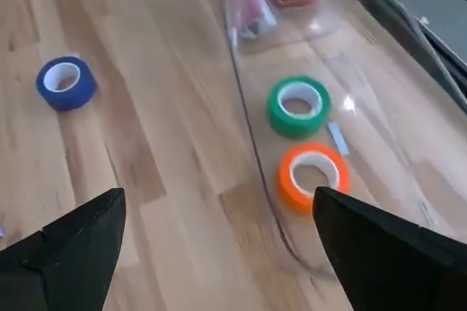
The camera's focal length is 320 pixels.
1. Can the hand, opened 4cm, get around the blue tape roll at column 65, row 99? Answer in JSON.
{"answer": false}
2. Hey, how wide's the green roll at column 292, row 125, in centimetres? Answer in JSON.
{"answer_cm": 6.1}
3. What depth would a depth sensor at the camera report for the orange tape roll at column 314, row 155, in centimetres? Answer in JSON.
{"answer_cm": 29.6}
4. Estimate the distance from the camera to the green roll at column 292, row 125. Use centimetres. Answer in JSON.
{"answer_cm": 31.3}
